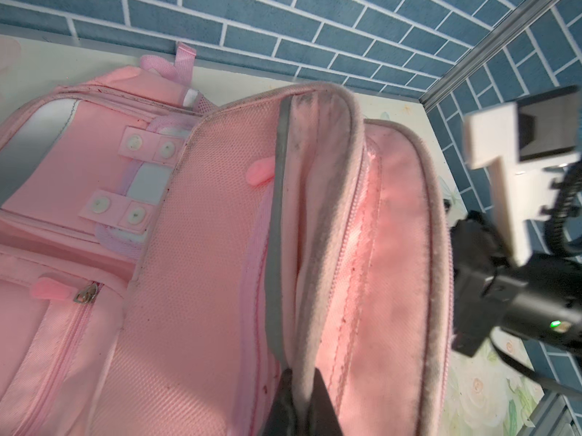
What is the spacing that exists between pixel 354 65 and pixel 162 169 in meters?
0.45

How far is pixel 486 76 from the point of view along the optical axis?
60.3 cm

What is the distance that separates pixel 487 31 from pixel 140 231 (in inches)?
30.49

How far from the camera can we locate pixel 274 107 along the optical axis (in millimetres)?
171

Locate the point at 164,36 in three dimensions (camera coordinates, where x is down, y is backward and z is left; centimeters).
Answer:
(-24.5, -38.1, 18.2)

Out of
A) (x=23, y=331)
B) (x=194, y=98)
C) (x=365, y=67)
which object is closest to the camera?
(x=23, y=331)

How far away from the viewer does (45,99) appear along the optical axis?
25.9cm

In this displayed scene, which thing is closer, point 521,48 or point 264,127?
point 264,127

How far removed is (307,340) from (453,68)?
79.4cm

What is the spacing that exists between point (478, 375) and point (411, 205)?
0.53 meters

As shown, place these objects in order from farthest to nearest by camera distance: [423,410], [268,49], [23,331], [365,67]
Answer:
[365,67] > [268,49] > [23,331] > [423,410]

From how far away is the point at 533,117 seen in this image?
11.8 cm

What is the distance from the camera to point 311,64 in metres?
0.50

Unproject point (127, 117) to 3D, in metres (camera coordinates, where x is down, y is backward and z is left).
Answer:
(-0.102, -0.283, 0.178)

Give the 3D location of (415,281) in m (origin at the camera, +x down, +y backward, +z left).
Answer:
(0.025, -0.097, -0.051)

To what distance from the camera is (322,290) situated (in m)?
0.08

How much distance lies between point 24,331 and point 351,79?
2.051 feet

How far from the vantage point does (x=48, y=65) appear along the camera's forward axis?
31.1 cm

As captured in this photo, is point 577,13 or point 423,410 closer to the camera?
point 423,410

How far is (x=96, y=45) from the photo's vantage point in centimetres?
35.1

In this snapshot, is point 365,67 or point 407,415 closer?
point 407,415

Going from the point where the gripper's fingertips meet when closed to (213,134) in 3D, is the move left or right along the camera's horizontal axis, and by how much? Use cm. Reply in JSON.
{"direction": "left", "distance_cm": 6.3}

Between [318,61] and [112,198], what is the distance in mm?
428

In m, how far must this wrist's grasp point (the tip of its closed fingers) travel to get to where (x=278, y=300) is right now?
0.03

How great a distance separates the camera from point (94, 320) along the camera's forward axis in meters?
0.20

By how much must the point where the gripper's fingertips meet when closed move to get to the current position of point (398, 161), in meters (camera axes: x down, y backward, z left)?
(-0.083, -0.030, -0.050)

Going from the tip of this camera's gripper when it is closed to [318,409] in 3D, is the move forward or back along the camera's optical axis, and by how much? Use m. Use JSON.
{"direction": "back", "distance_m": 0.023}
